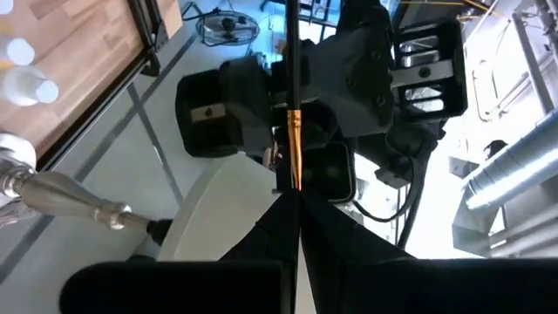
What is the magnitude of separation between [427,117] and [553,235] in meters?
2.932

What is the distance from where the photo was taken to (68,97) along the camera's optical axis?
538mm

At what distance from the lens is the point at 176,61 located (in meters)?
2.537

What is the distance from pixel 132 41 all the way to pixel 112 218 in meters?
0.472

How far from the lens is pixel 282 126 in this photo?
0.191m

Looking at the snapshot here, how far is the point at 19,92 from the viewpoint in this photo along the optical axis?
315mm

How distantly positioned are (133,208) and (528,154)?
10.594ft

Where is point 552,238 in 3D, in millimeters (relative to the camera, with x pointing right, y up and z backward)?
(2138, -657, -2178)

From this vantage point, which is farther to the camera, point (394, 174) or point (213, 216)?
point (213, 216)

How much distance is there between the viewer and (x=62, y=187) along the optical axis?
1.274 ft

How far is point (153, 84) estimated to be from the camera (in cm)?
229.7

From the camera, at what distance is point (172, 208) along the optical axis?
3.249 metres

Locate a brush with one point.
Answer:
(293, 143)

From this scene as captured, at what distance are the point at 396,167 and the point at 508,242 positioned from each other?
3.060 meters

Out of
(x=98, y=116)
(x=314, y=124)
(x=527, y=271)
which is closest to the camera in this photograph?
(x=527, y=271)

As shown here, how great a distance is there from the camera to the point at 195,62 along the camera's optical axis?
9.465ft

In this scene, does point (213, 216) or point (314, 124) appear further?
point (213, 216)

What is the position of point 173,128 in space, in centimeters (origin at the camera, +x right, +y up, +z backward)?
(-103.7, 25.5, -282.0)
